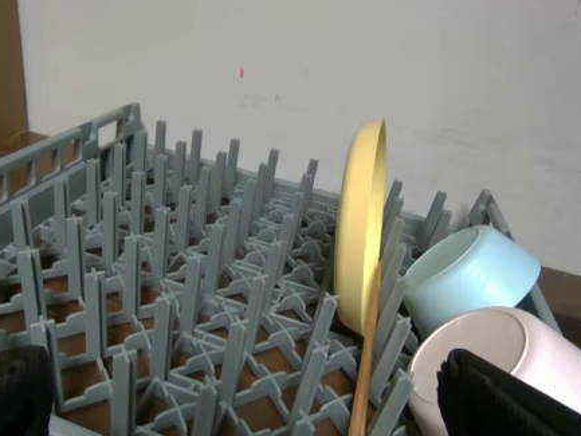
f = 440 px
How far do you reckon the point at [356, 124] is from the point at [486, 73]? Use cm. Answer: ~16.2 cm
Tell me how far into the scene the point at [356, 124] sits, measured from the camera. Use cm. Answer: ~59.4 cm
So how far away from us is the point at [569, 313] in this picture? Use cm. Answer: ~54.2 cm
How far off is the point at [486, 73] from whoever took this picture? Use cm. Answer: ~54.4 cm
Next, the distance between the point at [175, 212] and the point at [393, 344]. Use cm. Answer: ~30.8 cm
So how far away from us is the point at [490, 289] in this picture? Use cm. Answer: ~35.0 cm
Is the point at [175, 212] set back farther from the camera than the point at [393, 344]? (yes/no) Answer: yes
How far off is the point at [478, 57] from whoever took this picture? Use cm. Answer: ~53.8 cm
